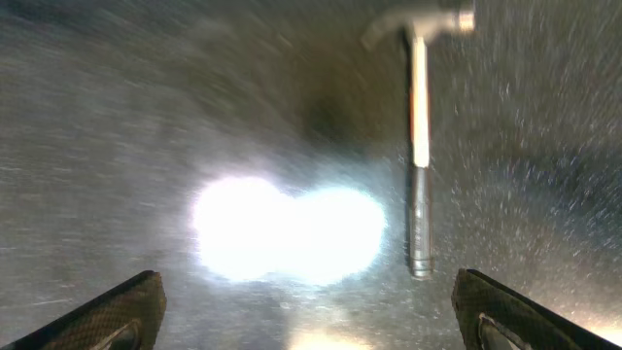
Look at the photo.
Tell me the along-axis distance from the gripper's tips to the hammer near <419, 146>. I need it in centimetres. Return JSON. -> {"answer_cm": 13.8}
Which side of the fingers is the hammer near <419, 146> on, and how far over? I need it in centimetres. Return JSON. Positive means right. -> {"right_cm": 7.5}
